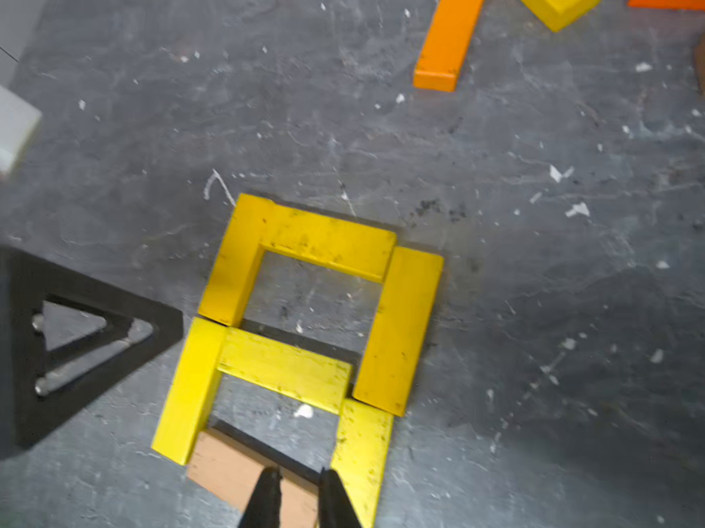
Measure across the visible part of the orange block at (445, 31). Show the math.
Real span ~ 2.8 cm
Opposite edges: (430, 26), (469, 39)
Span in pixels = sqrt((469 - 430)**2 + (39 - 26)**2) = 41 px
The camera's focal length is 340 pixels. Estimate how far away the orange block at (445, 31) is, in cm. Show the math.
Depth = focal length * real span / span in pixels = 340 * 2.8 / 41 = 23.2 cm
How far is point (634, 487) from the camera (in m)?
0.17
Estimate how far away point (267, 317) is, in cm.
24.4
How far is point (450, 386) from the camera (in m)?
0.20
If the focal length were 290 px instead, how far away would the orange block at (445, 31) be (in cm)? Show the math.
Depth = focal length * real span / span in pixels = 290 * 2.8 / 41 = 19.8 cm
